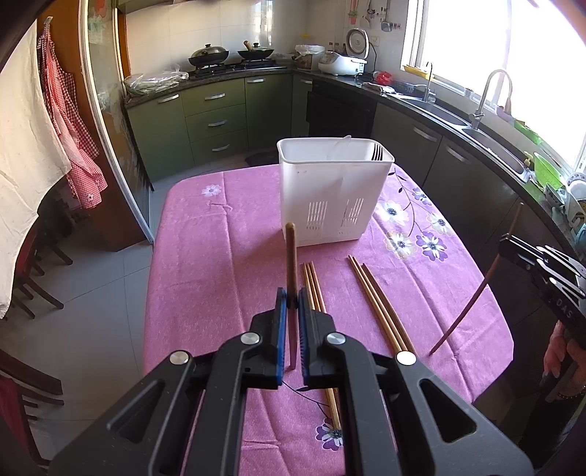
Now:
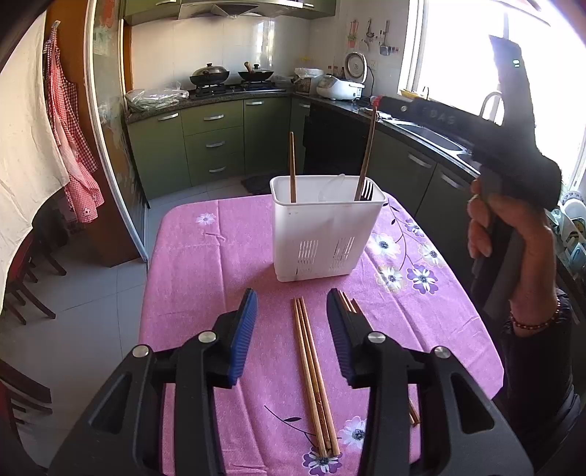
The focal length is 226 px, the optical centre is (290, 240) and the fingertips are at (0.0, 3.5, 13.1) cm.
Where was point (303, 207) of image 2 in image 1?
[311, 166]
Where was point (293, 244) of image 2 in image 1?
[302, 206]
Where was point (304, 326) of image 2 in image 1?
[315, 291]
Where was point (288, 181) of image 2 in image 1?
[295, 142]
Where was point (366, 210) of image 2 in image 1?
[374, 171]
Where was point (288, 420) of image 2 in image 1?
[300, 390]
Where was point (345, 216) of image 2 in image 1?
[354, 176]
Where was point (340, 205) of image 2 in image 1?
[349, 164]
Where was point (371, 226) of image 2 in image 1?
[379, 189]
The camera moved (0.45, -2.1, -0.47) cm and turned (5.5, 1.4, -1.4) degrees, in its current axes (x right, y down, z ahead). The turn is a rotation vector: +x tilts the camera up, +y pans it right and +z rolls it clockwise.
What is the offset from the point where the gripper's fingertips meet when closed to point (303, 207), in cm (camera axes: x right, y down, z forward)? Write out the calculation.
Same point in image 1: (311, 166)
Lens distortion: too large to triangulate
Depth: about 25.0 cm
Right of the camera = (x - centre x) * depth / focal length = (303 - 290) * 25.0 / 226 = 1.4 cm
Down from the camera = (y - centre y) * depth / focal length = (207 - 240) * 25.0 / 226 = -3.7 cm
Offset = (right, down, depth) - fingertips = (1.4, -3.7, 25.0) - (0.0, 3.5, 13.1) = (1.4, -7.2, 11.9) cm
Between the fingers? no
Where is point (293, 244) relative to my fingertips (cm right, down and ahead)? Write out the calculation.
Same point in image 1: (302, 206)
Lens distortion: small
Without the rotation = (302, 206) rotated by (-5.5, -1.4, 1.4) degrees = (297, 228)
Shift in y = 228 - 244 = -16 px
Pixels from centre = 228 - 240 = -12 px
Depth = (focal length * move down - pixels from centre * move ahead) / shift = (226 * (-2.1) - (-12) * (-0.47)) / (-16) = (-474.6 - 5.64) / (-16) = -480.24 / (-16) = 30.0 cm
Right of the camera = (x - centre x) * depth / focal length = (293 - 290) * 30.0 / 226 = 0.4 cm
Down from the camera = (y - centre y) * depth / focal length = (244 - 240) * 30.0 / 226 = 0.5 cm
Offset = (right, down, depth) - fingertips = (0.4, 0.5, 30.0) - (0.0, 3.5, 13.1) = (0.4, -3.0, 16.9) cm
Between the fingers? no
